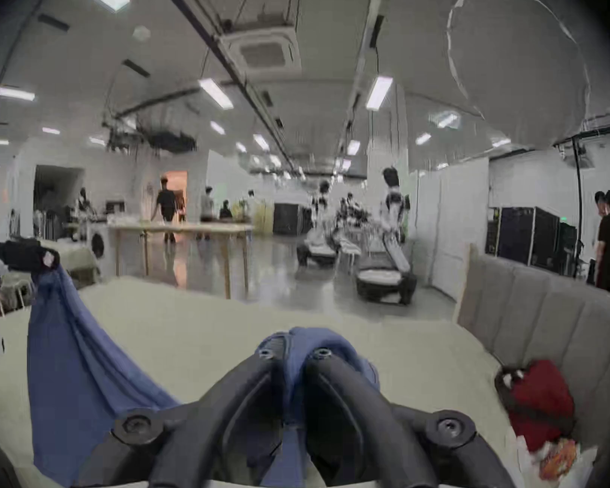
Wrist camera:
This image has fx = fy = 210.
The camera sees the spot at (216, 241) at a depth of 628 centimetres.
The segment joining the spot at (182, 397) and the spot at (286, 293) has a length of 217 centimetres.
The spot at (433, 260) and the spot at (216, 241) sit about 583 centimetres from each other.
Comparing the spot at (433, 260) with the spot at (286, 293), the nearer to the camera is the spot at (286, 293).
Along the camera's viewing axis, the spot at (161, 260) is 352 centimetres out.
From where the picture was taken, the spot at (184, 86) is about 481 centimetres away.
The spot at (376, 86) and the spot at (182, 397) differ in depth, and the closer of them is the spot at (182, 397).
